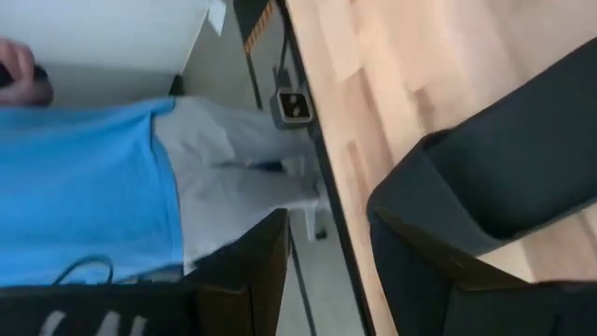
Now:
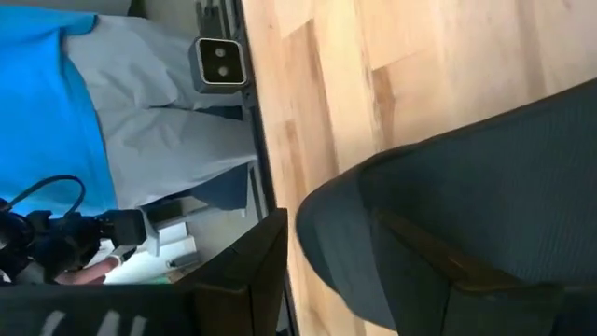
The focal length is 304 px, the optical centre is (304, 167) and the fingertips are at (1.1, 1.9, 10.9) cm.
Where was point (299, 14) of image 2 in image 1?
[352, 66]
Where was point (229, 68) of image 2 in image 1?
[299, 110]
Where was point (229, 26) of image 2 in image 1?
[294, 83]
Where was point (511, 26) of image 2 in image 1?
[501, 50]
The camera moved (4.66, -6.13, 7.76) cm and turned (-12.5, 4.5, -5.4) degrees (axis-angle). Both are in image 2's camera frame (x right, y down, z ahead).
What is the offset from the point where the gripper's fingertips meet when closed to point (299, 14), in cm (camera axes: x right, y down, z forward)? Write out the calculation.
Same point in image 1: (352, 66)
Lens distortion: small
Corrected for the turn = (352, 66) rotated by (12.5, -4.5, 5.4) degrees = (345, -8)
Shift in x = 345 - 299 = 46 px
Pixels from centre = 345 - 304 = 41 px
Depth = (focal length * move right - pixels from centre * move ahead) / shift = (304 * 4.66 - 41 * 7.76) / 46 = (1416.64 - 318.16) / 46 = 1098.48 / 46 = 23.9 cm
Right of the camera = (x - centre x) * depth / focal length = (299 - 304) * 23.9 / 304 = -0.4 cm
Down from the camera = (y - centre y) * depth / focal length = (14 - 167) * 23.9 / 304 = -12.0 cm
Offset = (right, down, depth) - fingertips = (-0.4, -12.0, 23.9) - (1.1, 1.9, 10.9) = (-1.5, -13.9, 13.0) cm
Would the fingertips close on that exact spot? no
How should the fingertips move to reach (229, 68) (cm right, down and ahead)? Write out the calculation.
Same point in image 1: (299, 110)
Lens distortion: small
Corrected for the turn = (299, 110) rotated by (12.5, -4.5, 5.4) degrees = (283, 35)
Shift in x = 283 - 229 = 54 px
Pixels from centre = 283 - 304 = -21 px
Depth = (focal length * move right - pixels from centre * move ahead) / shift = (304 * 4.66 - (-21) * 7.76) / 54 = (1416.64 - (-162.96)) / 54 = 1579.6 / 54 = 29.3 cm
Right of the camera = (x - centre x) * depth / focal length = (229 - 304) * 29.3 / 304 = -7.2 cm
Down from the camera = (y - centre y) * depth / focal length = (68 - 167) * 29.3 / 304 = -9.5 cm
Offset = (right, down, depth) - fingertips = (-7.2, -9.5, 29.3) - (1.1, 1.9, 10.9) = (-8.3, -11.4, 18.4) cm
Would the fingertips close on that exact spot? no
